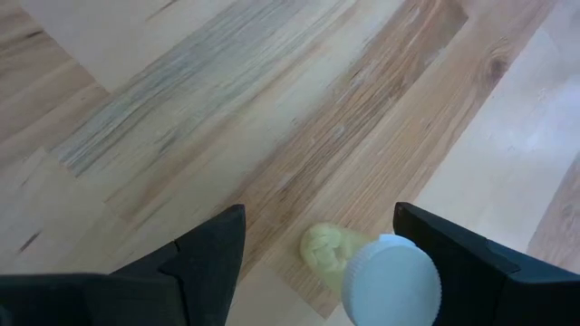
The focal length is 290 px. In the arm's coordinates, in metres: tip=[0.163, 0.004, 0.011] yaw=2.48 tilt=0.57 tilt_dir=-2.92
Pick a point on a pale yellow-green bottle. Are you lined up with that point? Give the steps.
Pale yellow-green bottle: at (385, 277)
Where the gripper would land: (295, 212)
Offset right in the image ≈ -0.010 m (measured parallel to the ground, though from here the point appears right of the landing spot)
Offset up in the image ≈ -0.009 m
Image right, in the arm's axes = (cos(yaw), sin(yaw)) = (cos(2.48), sin(2.48)) = (-0.789, 0.614)
Image up, in the arm's axes = (-sin(yaw), cos(yaw)) = (-0.614, -0.789)
Move = offset right * image right + offset up * image up = -0.010 * (-0.789, 0.614) + (-0.009) * (-0.614, -0.789) = (0.013, 0.001) m
Goal = tip + move = (0.163, 0.004) + (0.013, 0.001) = (0.176, 0.005) m
Length of the move = sqrt(0.013^2 + 0.001^2) = 0.013 m
Lined up (within 0.02 m)? 0.013 < 0.02, so yes
